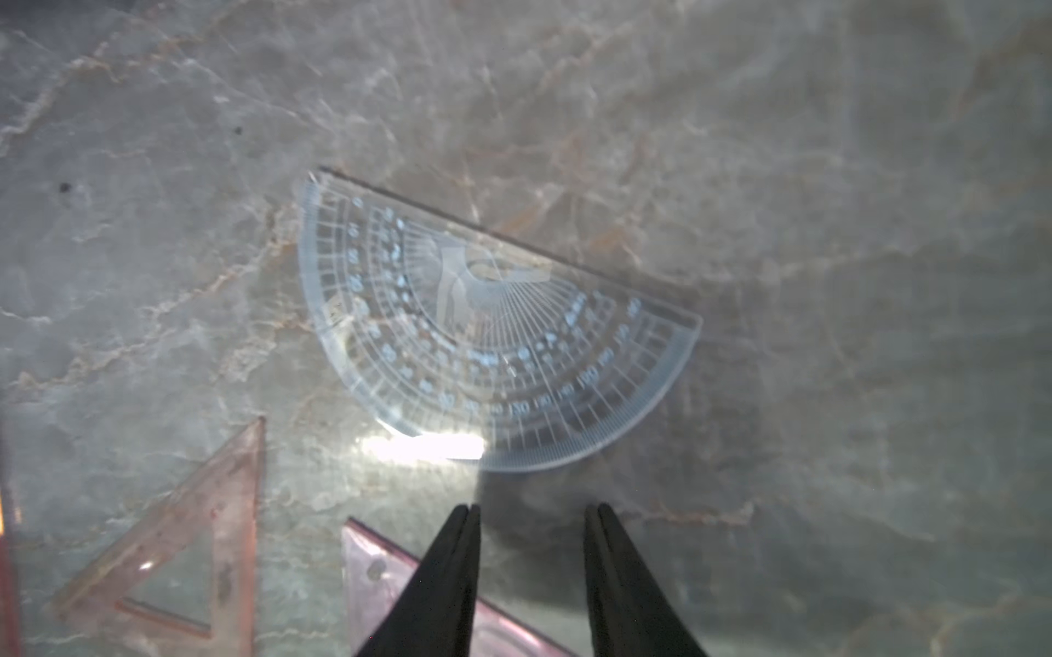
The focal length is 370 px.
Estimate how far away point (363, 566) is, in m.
0.111
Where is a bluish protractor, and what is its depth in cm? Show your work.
Position in the image: (476, 338)
Edge pixels: (301, 278), (646, 413)
Size in pixels = √((646 − 301)² + (413 − 278)²) = 370 px
Physical size ≈ 10.0 cm
Depth = focal length × physical size ÷ size in pixels = 370 × 10.0 ÷ 370 = 10.0 cm
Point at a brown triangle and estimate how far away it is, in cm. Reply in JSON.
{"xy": [213, 500], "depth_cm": 11.7}
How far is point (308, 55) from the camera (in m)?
0.097
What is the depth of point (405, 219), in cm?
9.8
